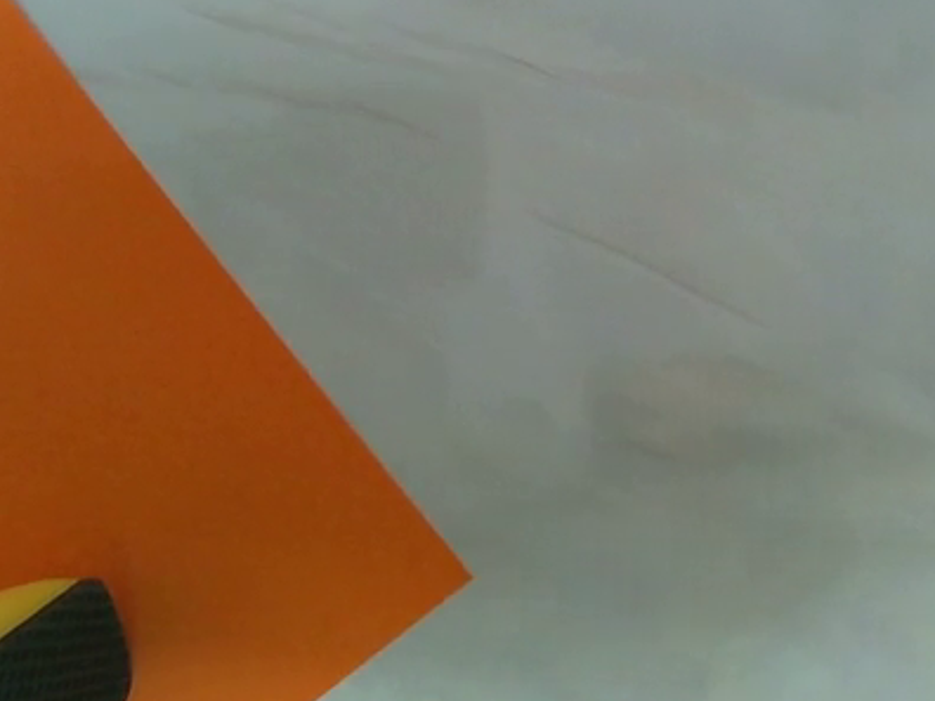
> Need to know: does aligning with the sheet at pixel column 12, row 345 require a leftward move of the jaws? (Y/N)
Y.
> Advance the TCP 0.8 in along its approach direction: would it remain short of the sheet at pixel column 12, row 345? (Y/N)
N.
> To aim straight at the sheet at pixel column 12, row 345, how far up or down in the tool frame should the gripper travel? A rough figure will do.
1 in up in the tool frame.
